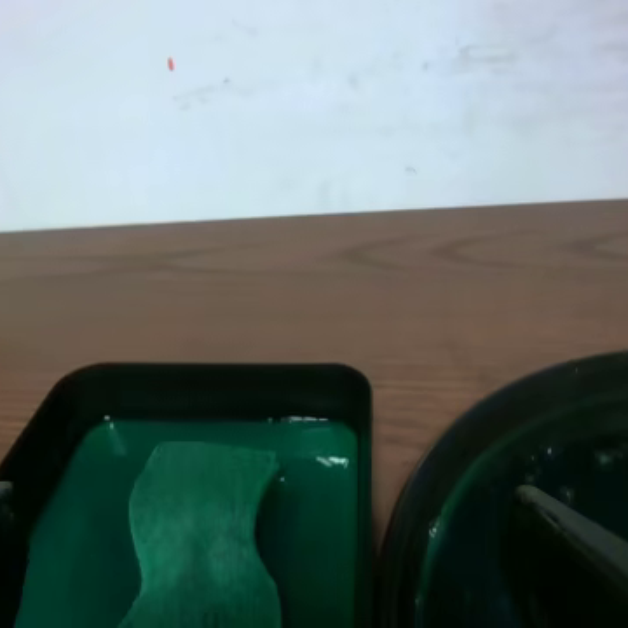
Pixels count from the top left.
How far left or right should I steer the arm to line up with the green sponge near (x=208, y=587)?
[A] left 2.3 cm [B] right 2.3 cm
[A]

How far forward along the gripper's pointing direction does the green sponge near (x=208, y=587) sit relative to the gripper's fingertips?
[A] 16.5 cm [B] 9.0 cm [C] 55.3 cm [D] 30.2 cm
[B]

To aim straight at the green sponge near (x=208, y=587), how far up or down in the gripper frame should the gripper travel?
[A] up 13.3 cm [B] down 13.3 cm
[B]

